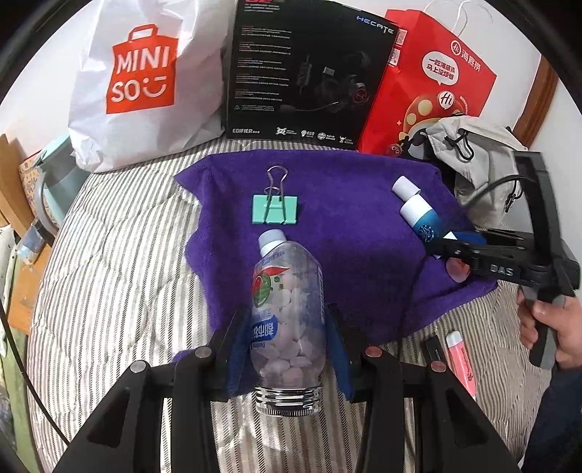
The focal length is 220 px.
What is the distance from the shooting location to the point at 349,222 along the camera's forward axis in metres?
0.231

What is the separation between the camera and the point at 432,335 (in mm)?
174

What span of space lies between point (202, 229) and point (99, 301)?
0.124m

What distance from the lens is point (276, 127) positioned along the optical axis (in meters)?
0.292

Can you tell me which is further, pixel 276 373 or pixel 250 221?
pixel 250 221

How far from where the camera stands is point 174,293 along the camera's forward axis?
0.166 meters

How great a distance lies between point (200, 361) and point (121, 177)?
0.952 ft

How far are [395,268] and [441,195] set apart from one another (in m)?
0.177

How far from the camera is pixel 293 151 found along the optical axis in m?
0.236

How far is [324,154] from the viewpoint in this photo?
0.246 metres

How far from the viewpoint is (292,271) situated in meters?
0.101

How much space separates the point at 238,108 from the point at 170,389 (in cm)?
31.8

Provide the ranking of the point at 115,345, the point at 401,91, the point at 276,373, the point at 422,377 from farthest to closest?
the point at 401,91, the point at 115,345, the point at 276,373, the point at 422,377

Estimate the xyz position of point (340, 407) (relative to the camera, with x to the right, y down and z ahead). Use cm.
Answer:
(3.9, 11.6, 13.5)

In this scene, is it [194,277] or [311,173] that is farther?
[311,173]

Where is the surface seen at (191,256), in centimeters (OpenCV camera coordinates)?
(-7.2, 0.3, 15.6)

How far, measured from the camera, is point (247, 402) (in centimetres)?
13.0

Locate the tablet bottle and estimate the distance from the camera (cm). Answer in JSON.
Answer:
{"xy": [287, 320], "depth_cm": 9.1}
